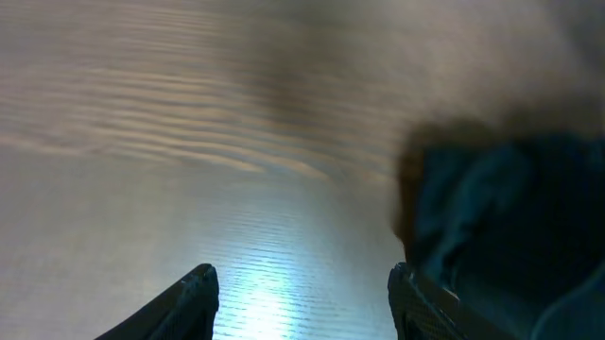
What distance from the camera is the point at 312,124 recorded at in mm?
288

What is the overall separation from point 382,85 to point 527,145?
0.148 metres

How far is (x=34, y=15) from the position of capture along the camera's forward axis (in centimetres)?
28.0

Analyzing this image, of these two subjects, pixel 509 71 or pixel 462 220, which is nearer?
pixel 462 220

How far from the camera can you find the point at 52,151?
27.7 cm

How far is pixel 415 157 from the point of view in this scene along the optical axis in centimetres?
29.2

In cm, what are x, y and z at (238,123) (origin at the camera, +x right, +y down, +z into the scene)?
(-6.2, -4.4, 28.5)

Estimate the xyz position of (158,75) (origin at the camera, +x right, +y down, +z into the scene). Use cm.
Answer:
(-13.6, -8.9, 28.3)

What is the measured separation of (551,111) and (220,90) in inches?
12.66

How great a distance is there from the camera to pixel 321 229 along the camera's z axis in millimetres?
287

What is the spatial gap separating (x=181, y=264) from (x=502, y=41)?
0.375 m

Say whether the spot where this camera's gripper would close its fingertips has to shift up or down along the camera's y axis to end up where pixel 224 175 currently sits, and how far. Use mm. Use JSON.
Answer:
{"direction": "up", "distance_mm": 29}

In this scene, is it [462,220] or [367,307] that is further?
[367,307]

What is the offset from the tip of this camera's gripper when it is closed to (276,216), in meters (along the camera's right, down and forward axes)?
(-0.026, 0.009, 0.190)

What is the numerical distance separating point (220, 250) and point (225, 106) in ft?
0.439

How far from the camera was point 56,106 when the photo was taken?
0.914 ft

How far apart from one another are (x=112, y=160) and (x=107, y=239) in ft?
0.239

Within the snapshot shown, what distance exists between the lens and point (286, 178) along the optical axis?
0.286m

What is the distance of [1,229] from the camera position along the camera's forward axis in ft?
0.900

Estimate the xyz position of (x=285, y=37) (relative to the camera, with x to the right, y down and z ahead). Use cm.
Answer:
(-1.8, -12.6, 28.9)

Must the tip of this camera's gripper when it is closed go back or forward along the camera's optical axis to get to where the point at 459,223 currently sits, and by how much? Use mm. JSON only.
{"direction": "forward", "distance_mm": 137}

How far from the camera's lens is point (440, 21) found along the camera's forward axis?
0.969ft

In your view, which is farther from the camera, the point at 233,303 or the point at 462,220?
the point at 233,303

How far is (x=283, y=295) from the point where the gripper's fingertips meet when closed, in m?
0.207

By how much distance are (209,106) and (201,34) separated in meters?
0.068
